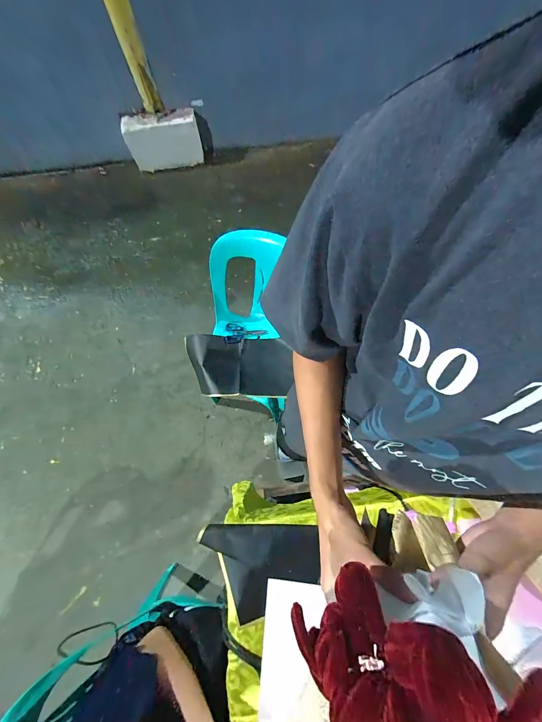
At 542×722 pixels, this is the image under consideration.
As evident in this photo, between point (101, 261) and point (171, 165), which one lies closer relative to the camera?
point (101, 261)

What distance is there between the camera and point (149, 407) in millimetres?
1635

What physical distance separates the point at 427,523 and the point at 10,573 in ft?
6.771

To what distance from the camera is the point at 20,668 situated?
1248 mm

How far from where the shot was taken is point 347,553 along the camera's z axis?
1.060 ft

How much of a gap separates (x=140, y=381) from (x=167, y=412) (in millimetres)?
253

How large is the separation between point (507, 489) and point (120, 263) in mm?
2123

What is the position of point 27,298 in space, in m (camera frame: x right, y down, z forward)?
(-1.549, -0.395, 1.786)

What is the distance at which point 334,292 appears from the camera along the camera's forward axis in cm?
23.3

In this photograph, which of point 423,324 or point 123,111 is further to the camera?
point 123,111

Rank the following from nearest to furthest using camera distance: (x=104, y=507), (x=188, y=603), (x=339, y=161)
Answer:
(x=339, y=161)
(x=188, y=603)
(x=104, y=507)

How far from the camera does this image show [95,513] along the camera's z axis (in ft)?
4.621

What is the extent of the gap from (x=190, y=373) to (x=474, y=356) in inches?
61.95

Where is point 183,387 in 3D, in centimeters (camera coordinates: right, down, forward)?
(-50.9, 15.6, 163.0)

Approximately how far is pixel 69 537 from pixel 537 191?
1.904 metres

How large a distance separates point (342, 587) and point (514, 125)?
346 mm

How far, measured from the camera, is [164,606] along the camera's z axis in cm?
88.5

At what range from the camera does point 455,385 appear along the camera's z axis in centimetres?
20.0

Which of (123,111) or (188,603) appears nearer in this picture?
(188,603)

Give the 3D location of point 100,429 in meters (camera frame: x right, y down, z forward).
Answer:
(-0.965, 0.391, 1.593)

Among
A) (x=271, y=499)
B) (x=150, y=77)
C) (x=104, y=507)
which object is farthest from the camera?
(x=150, y=77)

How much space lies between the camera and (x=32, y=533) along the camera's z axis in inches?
61.85

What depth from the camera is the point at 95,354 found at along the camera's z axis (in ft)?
5.757
